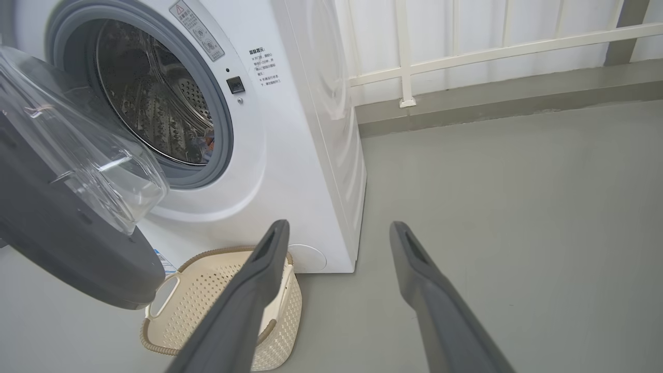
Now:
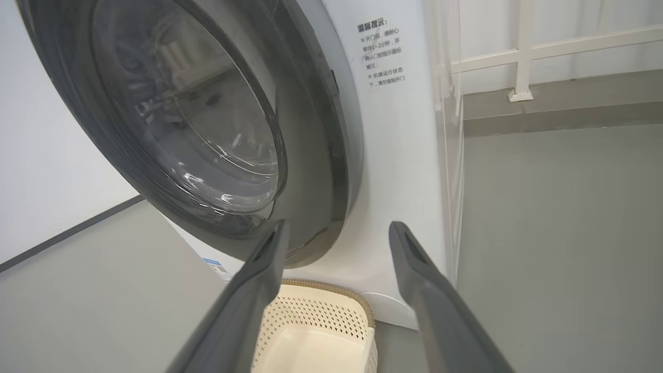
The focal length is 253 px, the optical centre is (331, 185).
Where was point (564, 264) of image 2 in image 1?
[428, 214]
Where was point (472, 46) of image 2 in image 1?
[369, 64]
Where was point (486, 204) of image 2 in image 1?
[381, 183]
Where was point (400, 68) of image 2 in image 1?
[276, 75]
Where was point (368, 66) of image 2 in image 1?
[258, 74]
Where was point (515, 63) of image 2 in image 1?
[399, 77]
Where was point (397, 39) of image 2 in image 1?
[272, 59]
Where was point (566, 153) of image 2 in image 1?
[437, 142]
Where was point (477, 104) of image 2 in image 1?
[376, 110]
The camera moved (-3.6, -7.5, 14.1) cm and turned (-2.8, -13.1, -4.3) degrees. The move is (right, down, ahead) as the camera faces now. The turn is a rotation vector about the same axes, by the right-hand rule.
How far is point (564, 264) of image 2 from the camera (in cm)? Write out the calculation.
In image 1: (428, 214)
Lens distortion: too large to triangulate
Estimated depth: about 45.1 cm
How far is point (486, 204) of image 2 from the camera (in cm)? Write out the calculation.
In image 1: (381, 183)
Lens distortion: small
Without the rotation = (381, 183) rotated by (2.8, 13.1, 4.3) degrees = (446, 176)
Parallax in x = 446 - 486 = -40 px
Pixels from centre = 446 - 331 = 115 px
Depth = (focal length * move right - pixels from centre * move ahead) / parallax = (253 * (-3.6) - 115 * 14.1) / (-40) = (-910.8 - 1621.5) / (-40) = -2532.3 / (-40) = 63.3 cm
